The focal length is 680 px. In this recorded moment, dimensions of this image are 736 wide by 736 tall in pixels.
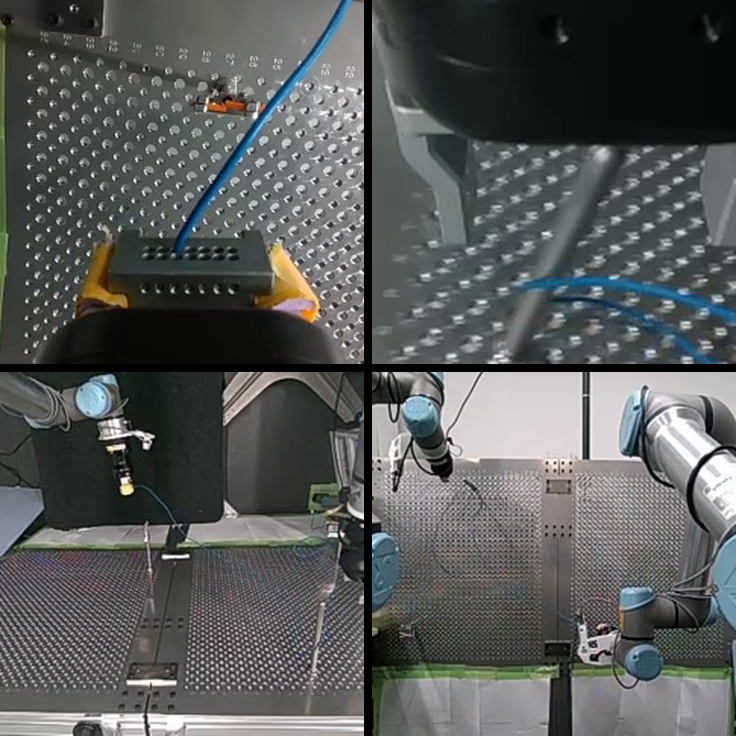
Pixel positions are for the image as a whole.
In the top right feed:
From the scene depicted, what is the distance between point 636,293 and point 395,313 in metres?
0.128

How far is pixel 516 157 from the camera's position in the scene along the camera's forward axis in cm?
40.4

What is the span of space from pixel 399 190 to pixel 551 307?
0.104m

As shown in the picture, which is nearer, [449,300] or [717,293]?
[449,300]

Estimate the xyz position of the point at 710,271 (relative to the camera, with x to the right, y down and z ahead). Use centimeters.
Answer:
(9.0, 5.2, 39.3)

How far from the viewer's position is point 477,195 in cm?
38.0

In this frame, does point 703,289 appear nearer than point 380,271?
No

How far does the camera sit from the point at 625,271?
0.380 meters

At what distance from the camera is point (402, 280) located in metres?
0.337

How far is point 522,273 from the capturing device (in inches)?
14.05

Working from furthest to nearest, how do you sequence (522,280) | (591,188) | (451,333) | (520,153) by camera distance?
(520,153) > (522,280) > (451,333) > (591,188)

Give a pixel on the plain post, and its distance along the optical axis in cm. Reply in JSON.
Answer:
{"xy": [560, 242], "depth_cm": 24.5}

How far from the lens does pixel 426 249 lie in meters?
0.354

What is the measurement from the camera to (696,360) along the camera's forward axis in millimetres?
353

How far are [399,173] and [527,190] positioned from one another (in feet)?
0.238

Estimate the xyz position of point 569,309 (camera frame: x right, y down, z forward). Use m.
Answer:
(0.008, 0.066, 0.351)

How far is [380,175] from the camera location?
37.2 cm

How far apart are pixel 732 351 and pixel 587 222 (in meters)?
0.170
